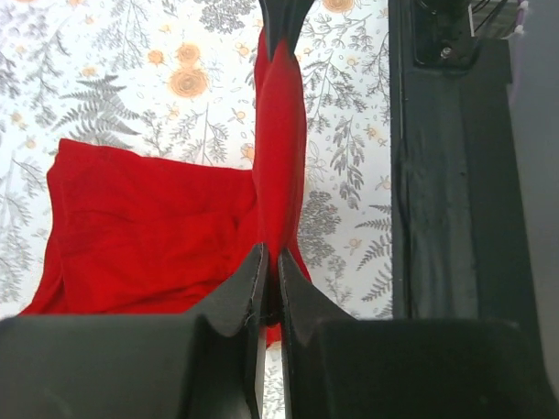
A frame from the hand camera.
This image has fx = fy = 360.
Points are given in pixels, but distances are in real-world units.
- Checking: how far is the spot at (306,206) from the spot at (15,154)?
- Approximately 32.5 centimeters.
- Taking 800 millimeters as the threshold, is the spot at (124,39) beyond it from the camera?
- No.
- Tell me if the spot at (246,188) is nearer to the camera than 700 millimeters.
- Yes.
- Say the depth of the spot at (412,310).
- Approximately 34.1 centimeters.
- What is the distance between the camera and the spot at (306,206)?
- Approximately 37.3 centimeters.
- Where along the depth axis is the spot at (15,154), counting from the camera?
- Approximately 38.8 centimeters.
